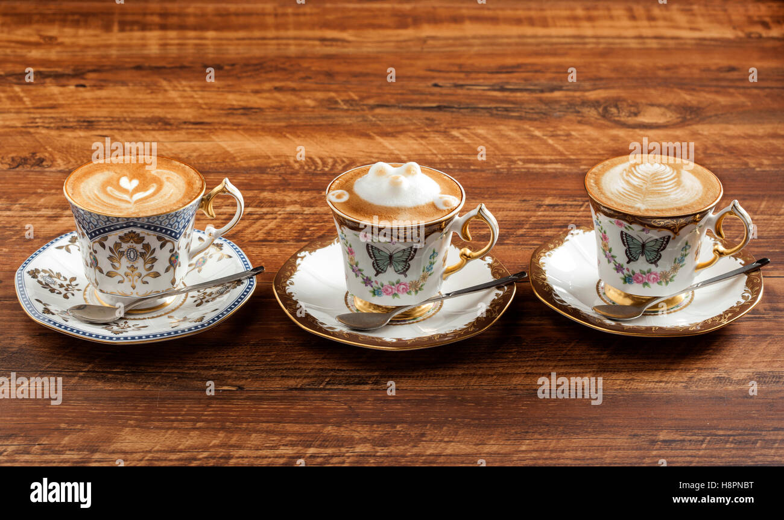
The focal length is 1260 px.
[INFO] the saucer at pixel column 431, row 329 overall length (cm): 14.2
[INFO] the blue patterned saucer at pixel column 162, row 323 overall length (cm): 14.5
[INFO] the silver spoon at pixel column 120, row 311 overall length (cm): 12.0
